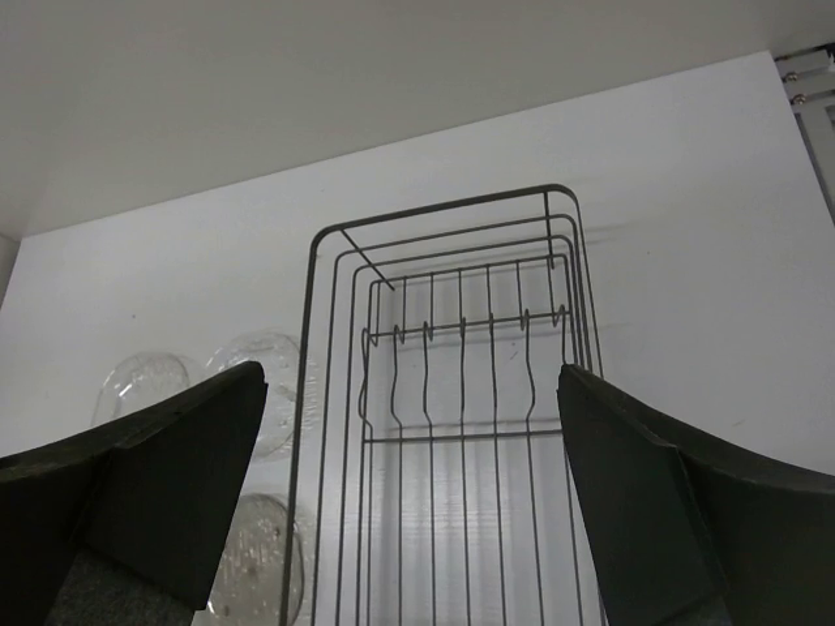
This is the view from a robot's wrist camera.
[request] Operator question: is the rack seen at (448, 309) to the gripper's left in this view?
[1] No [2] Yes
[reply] [1] No
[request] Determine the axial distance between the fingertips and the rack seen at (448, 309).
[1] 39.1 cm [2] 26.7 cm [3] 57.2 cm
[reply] [2] 26.7 cm
